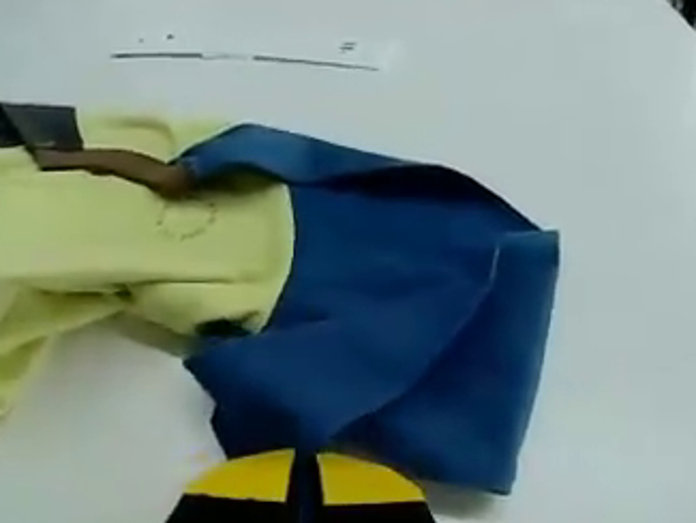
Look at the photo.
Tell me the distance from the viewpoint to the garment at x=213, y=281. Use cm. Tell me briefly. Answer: 18.3 cm, roughly.
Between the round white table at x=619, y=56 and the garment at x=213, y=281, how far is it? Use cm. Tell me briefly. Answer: About 47.7 cm apart.
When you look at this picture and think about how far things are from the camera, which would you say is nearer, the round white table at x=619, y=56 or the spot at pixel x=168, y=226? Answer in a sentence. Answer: That's the spot at pixel x=168, y=226.
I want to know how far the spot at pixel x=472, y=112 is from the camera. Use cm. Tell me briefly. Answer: 30.4 cm from the camera.
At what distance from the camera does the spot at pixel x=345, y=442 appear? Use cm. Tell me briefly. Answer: Looks like 14.8 cm.
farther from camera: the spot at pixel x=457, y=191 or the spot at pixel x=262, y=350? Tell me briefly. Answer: Probably the spot at pixel x=457, y=191.
